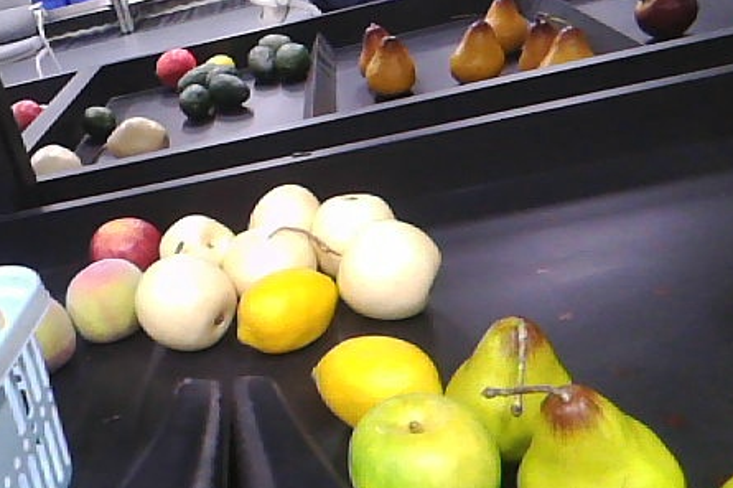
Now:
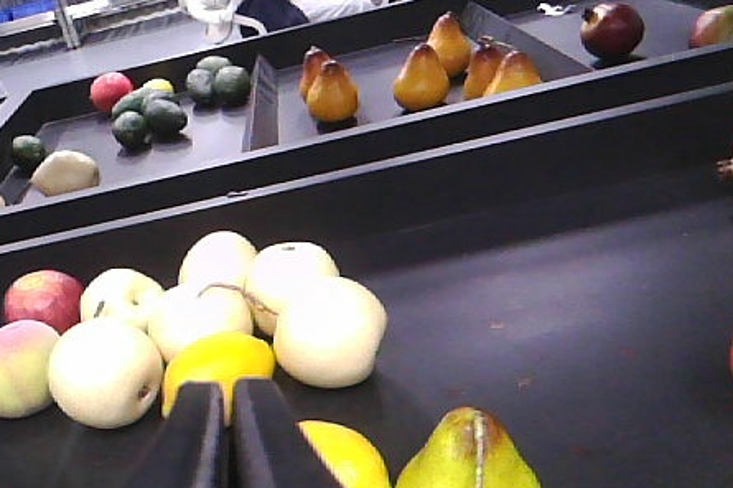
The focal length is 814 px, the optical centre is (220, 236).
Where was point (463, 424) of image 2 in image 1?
[508, 329]
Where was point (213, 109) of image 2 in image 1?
[273, 84]
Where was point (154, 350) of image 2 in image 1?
[228, 283]
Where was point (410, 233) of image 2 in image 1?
[464, 192]
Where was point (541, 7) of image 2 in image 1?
out of view
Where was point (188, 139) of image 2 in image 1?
[250, 111]
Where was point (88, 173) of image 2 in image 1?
[158, 138]
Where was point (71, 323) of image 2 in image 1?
[153, 261]
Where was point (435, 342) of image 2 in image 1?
[485, 283]
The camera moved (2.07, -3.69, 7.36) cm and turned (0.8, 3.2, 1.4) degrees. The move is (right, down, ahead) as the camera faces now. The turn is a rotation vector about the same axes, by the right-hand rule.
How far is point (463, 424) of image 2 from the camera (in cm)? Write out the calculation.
In image 1: (508, 329)
Lens distortion: small
With the camera's turn undone = (508, 329) rotated by (-0.8, -3.2, -1.4) degrees = (460, 332)
Parallax in y = 332 - 424 = -92 px
Pixels from centre = 332 - 236 = 96 px
Depth = (focal length * move down - pixels from centre * move ahead) / parallax = (814 * (-3.69) - 96 * 7.36) / (-92) = (-3003.66 - 706.56) / (-92) = -3710.22 / (-92) = 40.3 cm
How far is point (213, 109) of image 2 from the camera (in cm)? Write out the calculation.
In image 1: (273, 84)
Lens distortion: small
With the camera's turn undone = (273, 84) rotated by (-0.8, -3.2, -1.4) degrees = (224, 95)
Parallax in y = 95 - 109 = -14 px
Pixels from centre = 95 - 236 = -141 px
Depth = (focal length * move down - pixels from centre * move ahead) / parallax = (814 * (-3.69) - (-141) * 7.36) / (-14) = (-3003.66 - (-1037.76)) / (-14) = -1965.9 / (-14) = 140.4 cm
